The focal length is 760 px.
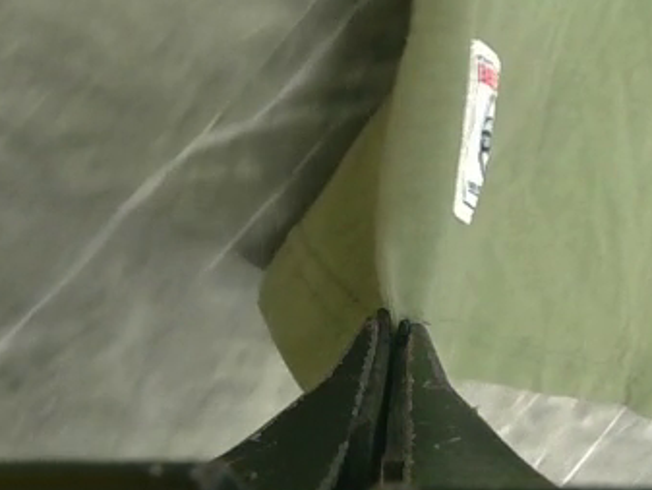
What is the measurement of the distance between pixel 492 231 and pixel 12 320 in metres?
0.15

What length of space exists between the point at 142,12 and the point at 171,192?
0.149 feet

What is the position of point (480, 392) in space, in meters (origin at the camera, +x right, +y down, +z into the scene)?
(0.065, 0.061, 0.311)

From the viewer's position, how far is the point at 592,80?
0.26 m

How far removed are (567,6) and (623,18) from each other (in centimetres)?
3.0

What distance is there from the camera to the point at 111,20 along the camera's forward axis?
0.18 metres

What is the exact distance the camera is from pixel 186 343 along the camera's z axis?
22.3 centimetres

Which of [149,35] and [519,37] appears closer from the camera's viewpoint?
[149,35]

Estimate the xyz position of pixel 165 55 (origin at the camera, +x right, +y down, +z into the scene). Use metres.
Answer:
(-0.038, -0.045, 0.186)

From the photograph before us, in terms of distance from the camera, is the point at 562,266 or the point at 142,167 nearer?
the point at 142,167

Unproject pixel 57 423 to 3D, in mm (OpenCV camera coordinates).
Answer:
(-71, 47, 212)

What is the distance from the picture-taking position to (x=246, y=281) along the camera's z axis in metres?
0.23

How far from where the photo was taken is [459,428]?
0.294ft

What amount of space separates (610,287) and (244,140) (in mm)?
189

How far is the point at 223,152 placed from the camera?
0.20 m

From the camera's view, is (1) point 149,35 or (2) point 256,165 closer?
(1) point 149,35

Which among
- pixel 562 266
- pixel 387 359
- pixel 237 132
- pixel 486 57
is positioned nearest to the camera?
pixel 387 359

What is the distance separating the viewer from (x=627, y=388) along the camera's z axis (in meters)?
0.37

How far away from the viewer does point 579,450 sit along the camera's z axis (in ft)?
1.25

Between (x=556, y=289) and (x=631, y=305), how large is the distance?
60 millimetres

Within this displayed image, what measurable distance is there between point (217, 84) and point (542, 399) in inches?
8.75

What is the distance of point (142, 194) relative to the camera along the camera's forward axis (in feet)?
0.65

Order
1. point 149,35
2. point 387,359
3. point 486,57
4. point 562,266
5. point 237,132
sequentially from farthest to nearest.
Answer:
point 562,266 > point 486,57 > point 237,132 > point 149,35 > point 387,359
